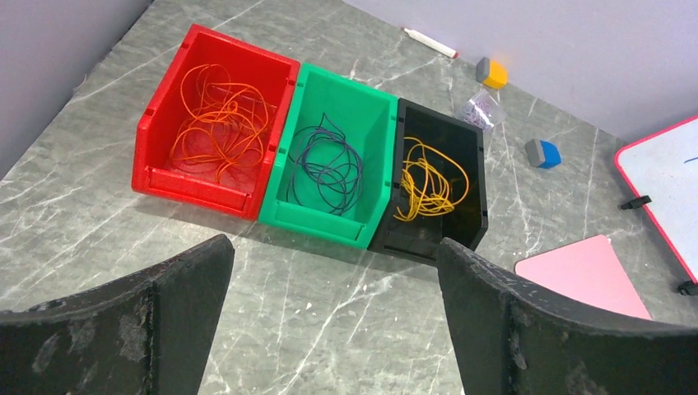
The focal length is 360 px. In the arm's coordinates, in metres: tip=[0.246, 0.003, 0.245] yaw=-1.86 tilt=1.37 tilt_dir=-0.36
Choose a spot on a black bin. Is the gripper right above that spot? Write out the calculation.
Black bin: at (408, 240)
Spot straight below the gripper: (256, 319)
Offset right in the image ~ 0.149 m
Offset up in the image ~ 0.087 m
Image right, in the arm's axes = (cos(yaw), sin(yaw)) = (cos(-1.86), sin(-1.86)) = (-0.285, -0.958)
Image up, in the arm's axes = (-sin(yaw), cos(yaw)) = (0.958, -0.285)
Move = offset right * image right + offset up * image up = 0.149 * (-0.285, -0.958) + 0.087 * (0.958, -0.285) = (0.041, -0.168) m
Target = tip + move = (0.246, 0.003) + (0.041, -0.168) = (0.287, -0.165) m
Length of the move = sqrt(0.041**2 + (-0.168)**2) = 0.173 m
Lined up (within 0.02 m)? 0.173 >= 0.02, so no
